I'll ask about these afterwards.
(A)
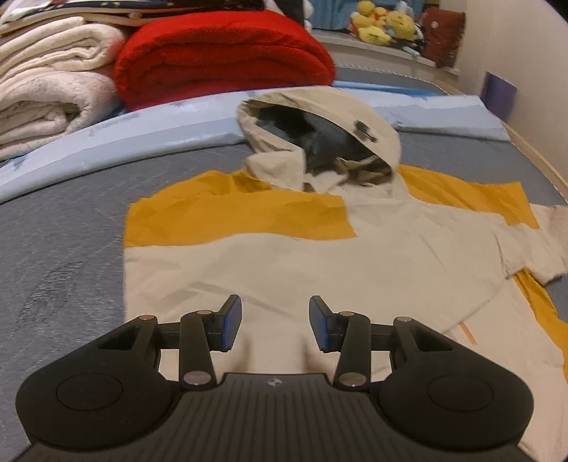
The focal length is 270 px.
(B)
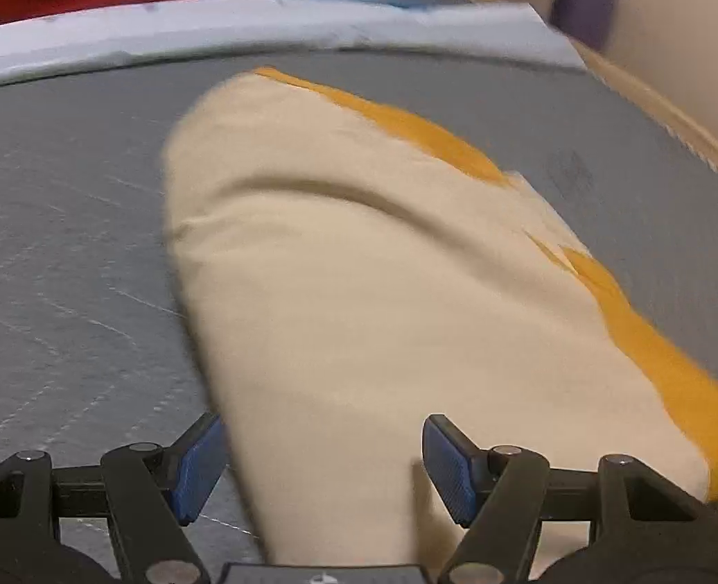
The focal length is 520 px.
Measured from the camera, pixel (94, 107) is 21 inches away.
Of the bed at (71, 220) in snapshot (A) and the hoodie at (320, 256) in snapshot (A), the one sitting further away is the bed.
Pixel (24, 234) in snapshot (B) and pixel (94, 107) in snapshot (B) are 10 inches apart.
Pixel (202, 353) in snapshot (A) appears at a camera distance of 3 inches.
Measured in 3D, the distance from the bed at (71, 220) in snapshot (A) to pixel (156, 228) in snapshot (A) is 8 inches.
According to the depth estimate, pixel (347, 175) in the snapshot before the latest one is 15 inches from the camera.
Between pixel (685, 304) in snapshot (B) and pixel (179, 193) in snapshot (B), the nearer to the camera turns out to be pixel (179, 193) in snapshot (B).
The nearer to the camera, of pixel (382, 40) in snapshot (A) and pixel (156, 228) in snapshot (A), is pixel (156, 228) in snapshot (A).
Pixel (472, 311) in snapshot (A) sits 10 inches from the camera.
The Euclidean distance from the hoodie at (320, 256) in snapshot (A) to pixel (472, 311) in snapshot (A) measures 8 inches.
